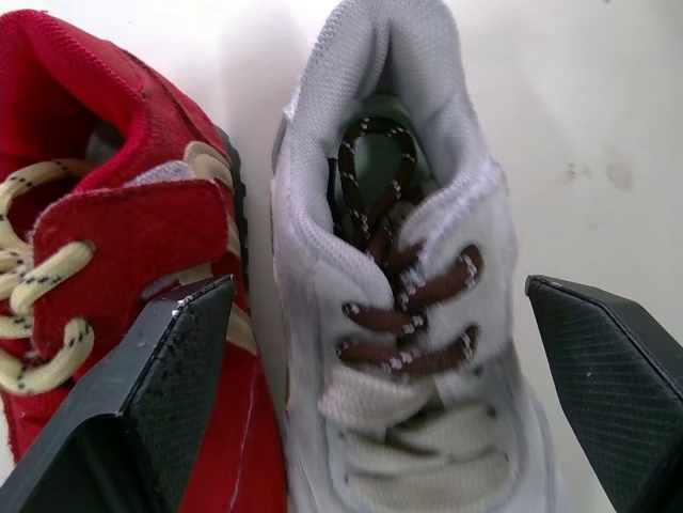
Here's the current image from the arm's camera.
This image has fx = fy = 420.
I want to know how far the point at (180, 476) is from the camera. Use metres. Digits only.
0.069
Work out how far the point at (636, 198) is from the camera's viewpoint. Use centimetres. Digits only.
13.9
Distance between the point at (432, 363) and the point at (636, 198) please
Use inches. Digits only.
4.1
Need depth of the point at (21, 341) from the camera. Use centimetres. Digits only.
9.5
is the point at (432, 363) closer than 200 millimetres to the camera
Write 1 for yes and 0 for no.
1
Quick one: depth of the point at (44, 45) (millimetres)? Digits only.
100
